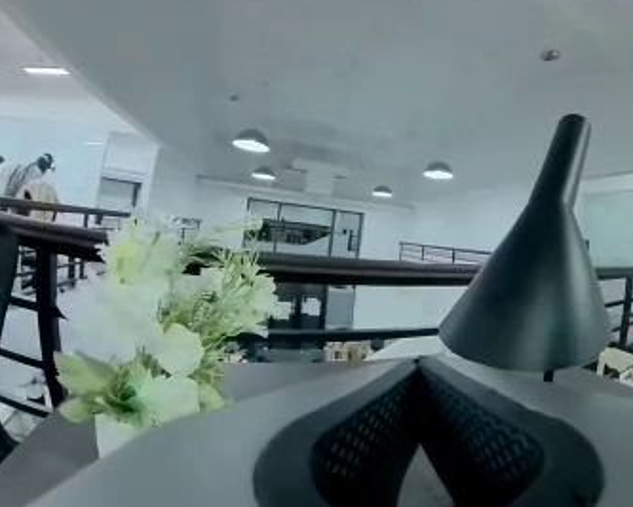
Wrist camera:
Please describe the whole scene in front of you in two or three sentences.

A grey tabletop holds pale flowers with green leaves on the left and a dark, cone-shaped object with a narrow neck on the right, with two dark textured gripper fingers in the foreground. Behind the table is a dark railing, and beyond it a bright, white-walled interior with ceiling lights and a dark-framed glass opening.

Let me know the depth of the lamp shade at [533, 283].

~0.5 feet

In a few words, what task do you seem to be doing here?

Unclear; perhaps tabletop handling

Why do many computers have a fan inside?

The fan moves air over hot parts such as the processor to keep them from overheating.

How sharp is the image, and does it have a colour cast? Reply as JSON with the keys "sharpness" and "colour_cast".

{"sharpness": "somewhat soft", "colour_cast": "cool blue-green"}

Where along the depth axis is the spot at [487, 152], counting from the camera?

~14.5 feet

